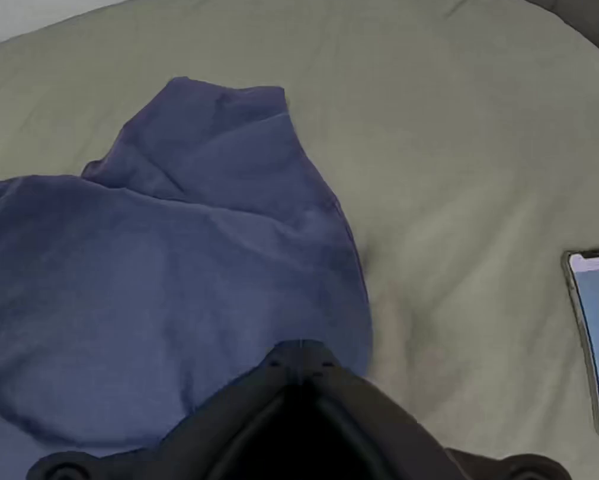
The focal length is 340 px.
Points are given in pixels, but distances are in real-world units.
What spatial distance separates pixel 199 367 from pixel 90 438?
0.09 m

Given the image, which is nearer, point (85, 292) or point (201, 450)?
point (201, 450)

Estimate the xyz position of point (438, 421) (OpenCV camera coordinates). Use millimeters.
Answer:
(76, 104, 164)

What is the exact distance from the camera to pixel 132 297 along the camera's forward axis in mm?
194

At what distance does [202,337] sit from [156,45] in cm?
49.6

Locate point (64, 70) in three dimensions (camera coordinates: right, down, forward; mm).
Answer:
(-422, -284, 451)

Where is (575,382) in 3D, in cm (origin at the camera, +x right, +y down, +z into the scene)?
(17.6, 10.0, 15.9)

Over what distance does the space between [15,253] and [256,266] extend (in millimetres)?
200

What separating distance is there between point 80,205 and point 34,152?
0.19m

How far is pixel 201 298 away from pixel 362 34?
0.42 m

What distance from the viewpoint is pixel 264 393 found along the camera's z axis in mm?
81

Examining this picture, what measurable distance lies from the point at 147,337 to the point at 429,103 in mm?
320

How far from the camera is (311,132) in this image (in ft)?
0.96

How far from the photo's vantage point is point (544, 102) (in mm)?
293

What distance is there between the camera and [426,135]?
0.28m

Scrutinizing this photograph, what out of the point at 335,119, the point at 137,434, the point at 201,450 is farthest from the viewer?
the point at 335,119

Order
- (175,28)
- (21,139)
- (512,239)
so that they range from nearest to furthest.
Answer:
(512,239) → (21,139) → (175,28)

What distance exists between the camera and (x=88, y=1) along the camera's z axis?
751mm

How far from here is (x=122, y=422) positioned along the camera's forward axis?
15.9 cm

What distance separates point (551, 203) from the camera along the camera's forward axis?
229 millimetres

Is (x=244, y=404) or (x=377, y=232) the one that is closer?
(x=244, y=404)

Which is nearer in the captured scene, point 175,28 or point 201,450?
point 201,450

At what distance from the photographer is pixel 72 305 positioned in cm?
19.3
